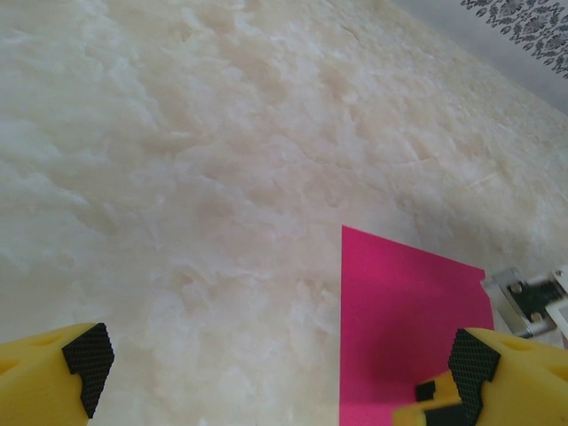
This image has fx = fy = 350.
Q1. Using depth, how far is point (378,299) from point (449,241), in mm? A rough figure will do.
A1. It's about 127 mm.

Q2. I want to know how far point (449,241) is from the camera. (in mm) A rough figure will do.
A2. Estimated at 364 mm.

Q3. What is the Euclidean distance between point (239,21) and point (240,153), in mm? A rough figure will do.
A3. Roughly 147 mm in a straight line.

Q4. Is point (240,153) farther from the camera than point (239,21)? (yes/no)
A4. No.

